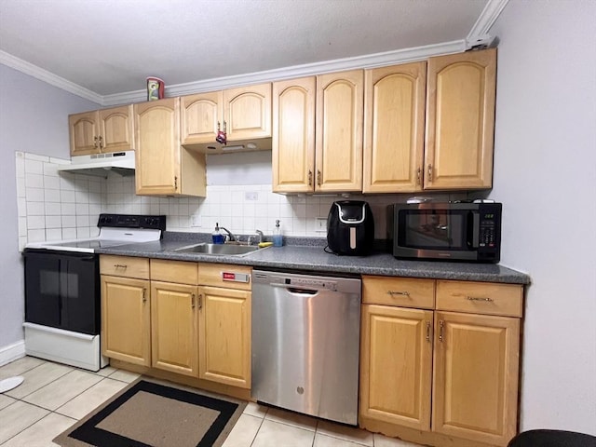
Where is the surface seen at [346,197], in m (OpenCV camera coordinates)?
(0.39, -0.20, 1.95)

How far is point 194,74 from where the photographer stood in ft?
6.74

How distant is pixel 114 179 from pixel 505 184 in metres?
3.25

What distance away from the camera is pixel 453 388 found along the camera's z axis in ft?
3.88

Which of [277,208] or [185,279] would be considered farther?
[277,208]

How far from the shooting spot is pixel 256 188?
2.15 meters

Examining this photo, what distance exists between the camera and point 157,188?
6.66 feet

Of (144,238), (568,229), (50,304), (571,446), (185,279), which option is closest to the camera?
(571,446)

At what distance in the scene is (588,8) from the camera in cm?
79

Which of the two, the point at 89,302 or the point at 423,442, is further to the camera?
the point at 89,302

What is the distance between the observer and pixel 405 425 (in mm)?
1235

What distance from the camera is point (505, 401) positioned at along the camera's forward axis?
1125 mm

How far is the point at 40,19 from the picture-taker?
1465 millimetres

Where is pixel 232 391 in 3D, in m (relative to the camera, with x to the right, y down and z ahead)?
(-0.42, 1.08, 1.58)

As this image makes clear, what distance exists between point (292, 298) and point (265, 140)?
117 cm

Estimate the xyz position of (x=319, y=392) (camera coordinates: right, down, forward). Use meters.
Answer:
(0.12, 0.91, 1.33)

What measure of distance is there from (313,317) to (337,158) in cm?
99

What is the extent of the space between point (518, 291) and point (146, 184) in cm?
251

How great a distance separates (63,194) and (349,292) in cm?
267

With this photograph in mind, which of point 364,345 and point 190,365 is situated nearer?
point 364,345

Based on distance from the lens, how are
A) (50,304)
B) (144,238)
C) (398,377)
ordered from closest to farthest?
(398,377)
(50,304)
(144,238)

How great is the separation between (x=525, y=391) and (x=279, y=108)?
2012 mm

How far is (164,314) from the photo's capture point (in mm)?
1640
